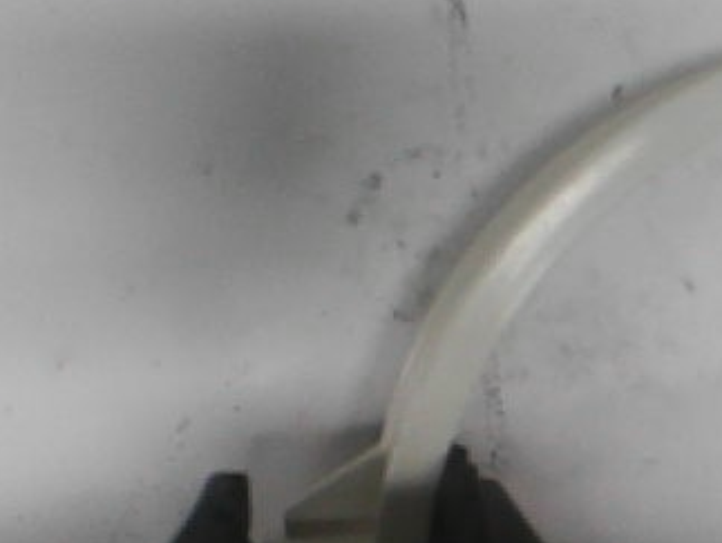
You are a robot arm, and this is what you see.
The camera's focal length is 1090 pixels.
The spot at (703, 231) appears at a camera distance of 13.6 cm.
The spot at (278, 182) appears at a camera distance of 13.3 cm.
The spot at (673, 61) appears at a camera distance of 13.5 cm.
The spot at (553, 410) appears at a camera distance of 13.7 cm.
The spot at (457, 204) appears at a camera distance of 13.4 cm.
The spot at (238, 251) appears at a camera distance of 13.3 cm.
